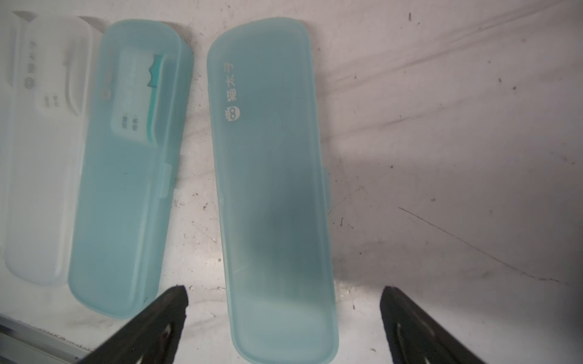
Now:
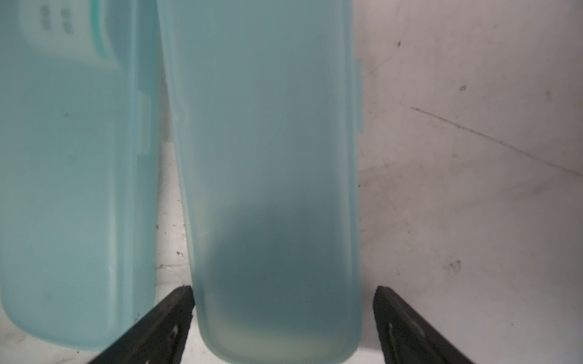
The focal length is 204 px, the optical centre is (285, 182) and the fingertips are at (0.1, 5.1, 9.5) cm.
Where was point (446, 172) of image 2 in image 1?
[420, 253]
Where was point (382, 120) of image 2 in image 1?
[379, 212]
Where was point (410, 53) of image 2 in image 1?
[399, 173]
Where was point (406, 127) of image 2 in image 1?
[395, 219]
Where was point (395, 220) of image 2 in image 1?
[384, 280]
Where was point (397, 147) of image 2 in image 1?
[388, 231]
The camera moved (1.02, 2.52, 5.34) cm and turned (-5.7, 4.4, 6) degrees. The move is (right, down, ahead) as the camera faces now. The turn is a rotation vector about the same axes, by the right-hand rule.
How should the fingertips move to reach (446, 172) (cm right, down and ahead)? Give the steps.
Match in image 1: (420, 253)
Lens distortion: small
With the camera's turn undone = (420, 253) rotated by (5.7, -4.4, -6) degrees = (401, 216)
Parallax in x = 401 - 446 = -45 px
Pixels from centre = 401 - 285 = 116 px
Depth = (focal length * move right - pixels from centre * move ahead) / parallax = (204 * 1.02 - 116 * 5.34) / (-45) = (208.08 - 619.44) / (-45) = -411.36 / (-45) = 9.1 cm
Right of the camera = (x - centre x) * depth / focal length = (446 - 285) * 9.1 / 204 = 7.2 cm
Down from the camera = (y - centre y) * depth / focal length = (172 - 182) * 9.1 / 204 = -0.4 cm
Offset = (right, down, depth) - fingertips = (7.2, -0.4, 9.1) - (0.1, 5.1, 9.5) = (7.1, -5.5, -0.4) cm
Between the fingers? no
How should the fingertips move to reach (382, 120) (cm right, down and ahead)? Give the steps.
Match in image 1: (379, 212)
Lens distortion: small, but non-square pixels can throw off triangulation
Depth by eye ≈ 9.2 cm
Right of the camera ≈ 4.4 cm
Down from the camera ≈ -2.6 cm
Offset = (right, down, depth) - fingertips = (4.4, -2.6, 9.2) - (0.1, 5.1, 9.5) = (4.3, -7.7, -0.3) cm
Between the fingers? no
